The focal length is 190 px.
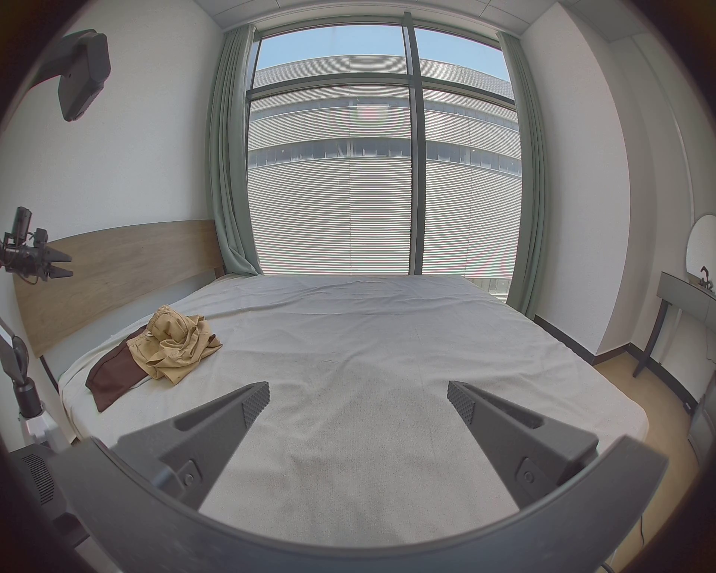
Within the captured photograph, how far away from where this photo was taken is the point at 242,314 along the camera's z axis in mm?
792

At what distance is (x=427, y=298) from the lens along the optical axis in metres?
0.979

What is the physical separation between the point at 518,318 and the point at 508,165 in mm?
1357

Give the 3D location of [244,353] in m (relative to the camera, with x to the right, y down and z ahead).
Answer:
(-0.356, 0.208, 0.541)

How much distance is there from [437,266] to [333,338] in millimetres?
1155

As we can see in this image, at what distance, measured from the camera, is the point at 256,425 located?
1.040ft

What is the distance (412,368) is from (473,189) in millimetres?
1474

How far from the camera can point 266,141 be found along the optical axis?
1250mm

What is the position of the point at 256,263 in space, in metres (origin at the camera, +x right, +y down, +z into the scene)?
(-0.820, -0.189, 1.457)

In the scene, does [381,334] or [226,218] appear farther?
[226,218]

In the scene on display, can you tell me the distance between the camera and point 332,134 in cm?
125.8

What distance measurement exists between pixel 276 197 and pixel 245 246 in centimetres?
45.9

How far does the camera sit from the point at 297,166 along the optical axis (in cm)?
132.0

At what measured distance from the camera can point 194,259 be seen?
1126mm

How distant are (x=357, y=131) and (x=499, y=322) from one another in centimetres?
158.3

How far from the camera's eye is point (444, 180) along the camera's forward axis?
1275 millimetres

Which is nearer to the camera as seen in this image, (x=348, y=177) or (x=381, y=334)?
(x=381, y=334)

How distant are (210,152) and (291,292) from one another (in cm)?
134.3

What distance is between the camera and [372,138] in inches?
50.23

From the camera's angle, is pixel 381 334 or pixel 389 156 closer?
pixel 381 334

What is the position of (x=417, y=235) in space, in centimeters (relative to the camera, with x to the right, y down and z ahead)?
(45.2, -38.8, 139.5)
